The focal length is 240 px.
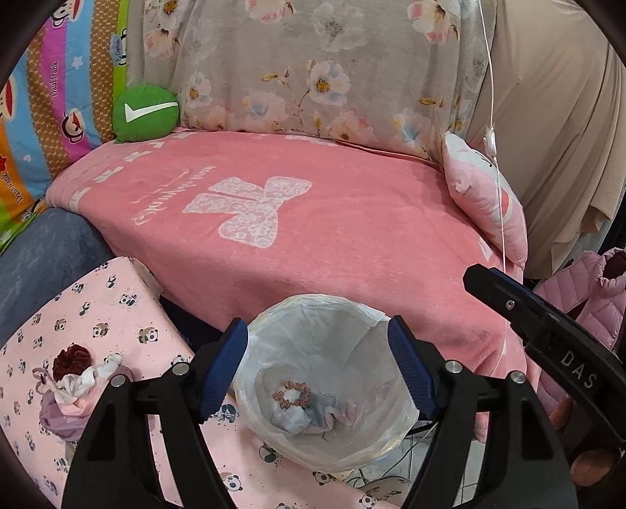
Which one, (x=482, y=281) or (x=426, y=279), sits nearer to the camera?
(x=482, y=281)

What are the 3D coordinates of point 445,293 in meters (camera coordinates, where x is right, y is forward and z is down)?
(0.213, 0.362, 0.062)

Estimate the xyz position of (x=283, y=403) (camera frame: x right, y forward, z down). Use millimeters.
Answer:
(-68, 407, 288)

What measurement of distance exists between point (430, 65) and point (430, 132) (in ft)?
0.846

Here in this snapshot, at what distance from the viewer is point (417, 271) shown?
391mm

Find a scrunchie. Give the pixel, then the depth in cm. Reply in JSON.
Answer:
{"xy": [292, 394], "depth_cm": 43.3}

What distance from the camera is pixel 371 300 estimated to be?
34.7cm

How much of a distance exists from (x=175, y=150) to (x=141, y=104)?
0.424 metres

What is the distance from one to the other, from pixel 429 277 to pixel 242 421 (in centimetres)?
35.7

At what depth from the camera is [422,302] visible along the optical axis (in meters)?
0.346

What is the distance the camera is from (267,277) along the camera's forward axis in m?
0.360

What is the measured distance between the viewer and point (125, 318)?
27.6cm

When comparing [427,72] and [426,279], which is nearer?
[426,279]

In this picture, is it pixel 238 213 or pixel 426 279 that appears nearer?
pixel 426 279

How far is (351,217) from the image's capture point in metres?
0.479

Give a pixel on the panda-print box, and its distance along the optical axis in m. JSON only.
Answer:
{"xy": [117, 313], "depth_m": 0.277}

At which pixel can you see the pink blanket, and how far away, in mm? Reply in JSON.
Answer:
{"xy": [333, 235], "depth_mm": 430}

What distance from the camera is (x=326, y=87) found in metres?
0.688

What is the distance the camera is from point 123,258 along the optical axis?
1.203 feet

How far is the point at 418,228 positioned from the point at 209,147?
0.691 meters
